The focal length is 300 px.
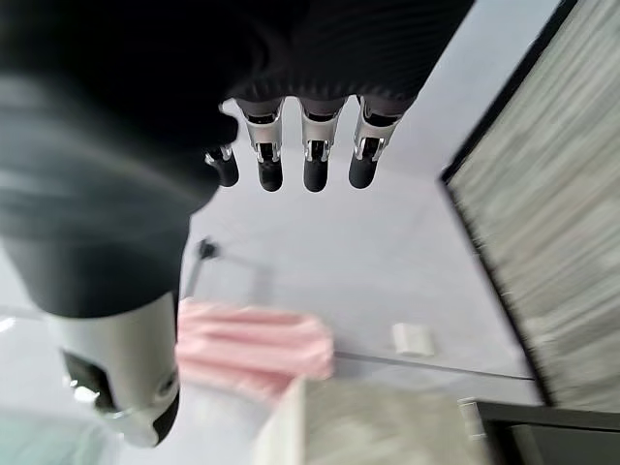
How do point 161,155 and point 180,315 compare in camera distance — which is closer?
point 161,155

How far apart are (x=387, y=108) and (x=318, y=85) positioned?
0.092 ft

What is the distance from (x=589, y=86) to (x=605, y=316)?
2.103ft

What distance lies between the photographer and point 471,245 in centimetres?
113.3

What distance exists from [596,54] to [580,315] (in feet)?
2.40

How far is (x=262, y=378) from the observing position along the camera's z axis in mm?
704

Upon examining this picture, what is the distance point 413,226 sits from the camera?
1.14 metres

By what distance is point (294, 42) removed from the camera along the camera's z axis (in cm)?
6.9

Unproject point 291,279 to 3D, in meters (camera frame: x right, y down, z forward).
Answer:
(-0.008, 0.096, 0.904)

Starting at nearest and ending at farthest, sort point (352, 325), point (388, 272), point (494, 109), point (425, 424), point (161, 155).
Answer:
point (161, 155) < point (425, 424) < point (352, 325) < point (388, 272) < point (494, 109)

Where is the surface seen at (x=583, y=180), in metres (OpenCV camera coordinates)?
(0.786, -0.180, 0.824)

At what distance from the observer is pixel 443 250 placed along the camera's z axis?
1.09 metres

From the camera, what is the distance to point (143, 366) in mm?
95

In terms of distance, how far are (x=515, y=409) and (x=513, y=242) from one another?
2.978 ft

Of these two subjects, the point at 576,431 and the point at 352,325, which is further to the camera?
the point at 352,325

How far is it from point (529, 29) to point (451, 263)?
0.76 m

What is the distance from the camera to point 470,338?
2.905 ft

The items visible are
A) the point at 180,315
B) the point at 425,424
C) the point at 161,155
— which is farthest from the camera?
the point at 180,315

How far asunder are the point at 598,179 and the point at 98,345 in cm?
111.6

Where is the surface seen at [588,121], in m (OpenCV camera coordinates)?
(0.819, -0.348, 0.839)

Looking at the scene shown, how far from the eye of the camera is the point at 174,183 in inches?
2.64

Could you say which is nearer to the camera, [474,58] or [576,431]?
[576,431]

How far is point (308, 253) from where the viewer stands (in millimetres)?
975
